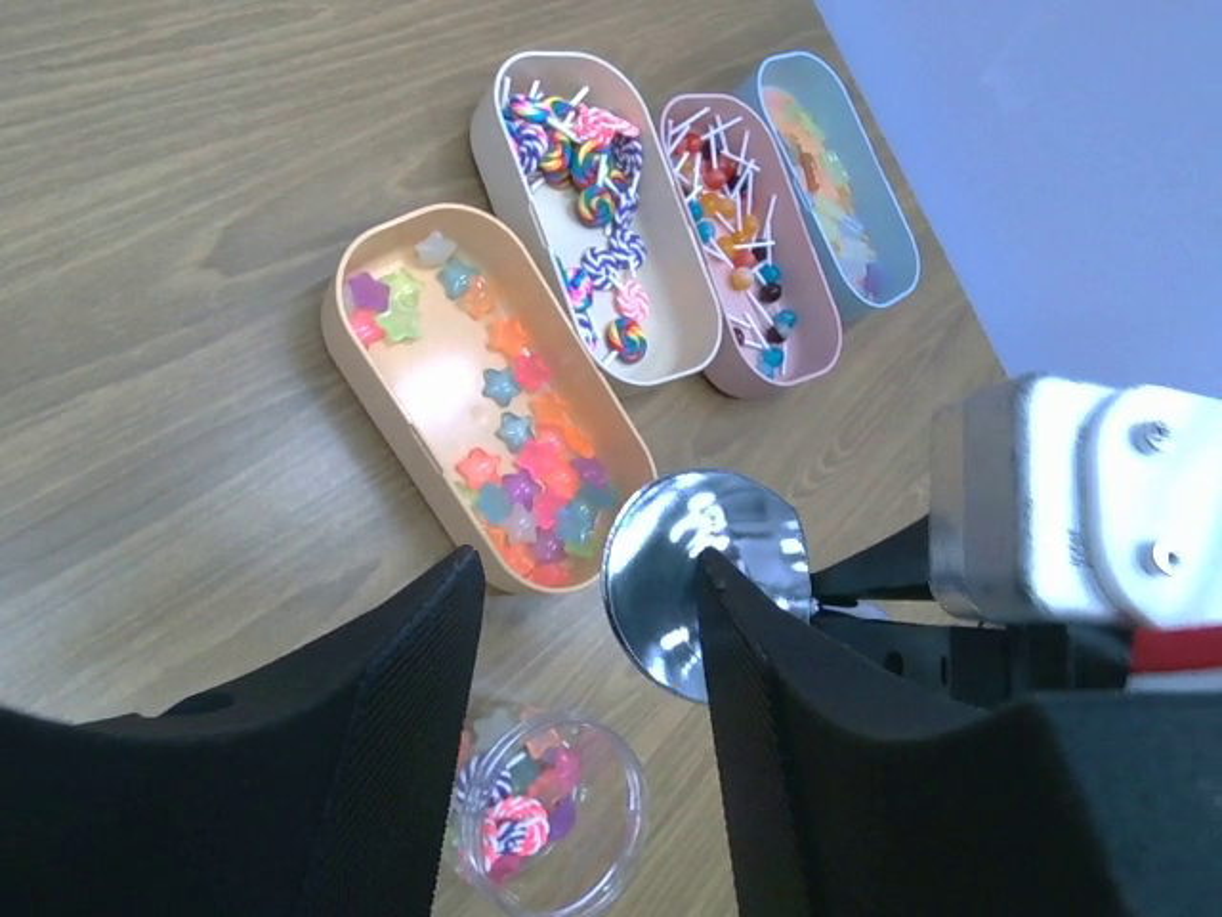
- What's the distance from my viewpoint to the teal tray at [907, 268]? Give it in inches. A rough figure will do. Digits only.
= 22
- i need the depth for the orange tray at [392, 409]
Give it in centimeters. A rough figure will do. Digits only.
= 33
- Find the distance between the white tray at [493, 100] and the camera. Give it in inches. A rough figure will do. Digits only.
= 15
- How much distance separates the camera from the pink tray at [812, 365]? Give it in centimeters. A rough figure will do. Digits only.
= 50
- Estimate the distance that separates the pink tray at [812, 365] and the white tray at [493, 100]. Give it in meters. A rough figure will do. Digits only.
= 0.26
